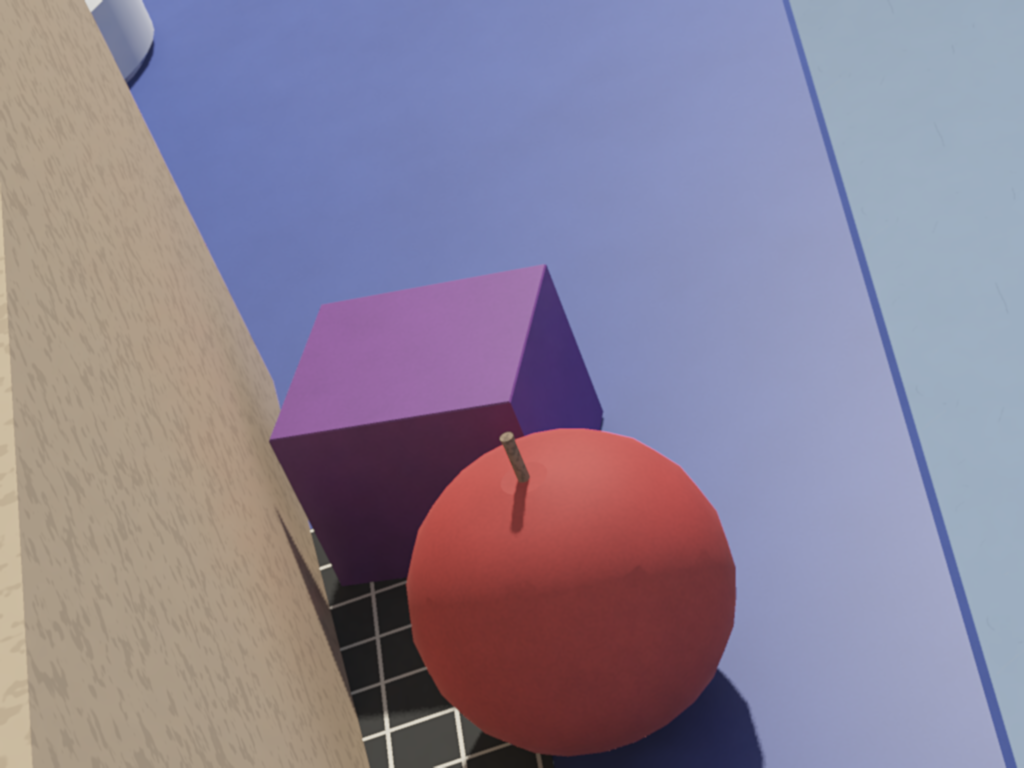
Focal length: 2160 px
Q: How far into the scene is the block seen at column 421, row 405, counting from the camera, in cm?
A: 45.6 centimeters
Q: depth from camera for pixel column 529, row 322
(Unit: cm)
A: 46.8 centimeters
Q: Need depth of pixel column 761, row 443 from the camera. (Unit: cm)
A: 48.2 centimeters
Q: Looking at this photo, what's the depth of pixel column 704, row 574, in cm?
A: 39.7 centimeters
